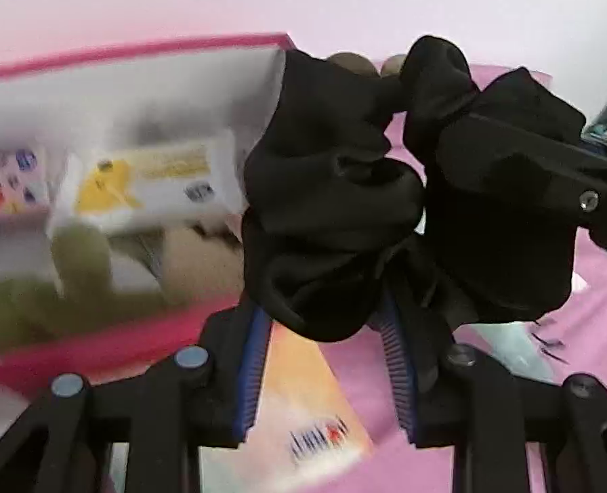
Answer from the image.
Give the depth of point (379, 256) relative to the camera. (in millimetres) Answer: 108 millimeters.
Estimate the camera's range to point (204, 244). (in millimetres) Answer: 231 millimeters.
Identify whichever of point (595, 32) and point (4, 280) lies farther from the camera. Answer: Point (595, 32).
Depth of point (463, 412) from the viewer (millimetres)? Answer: 70 millimeters.
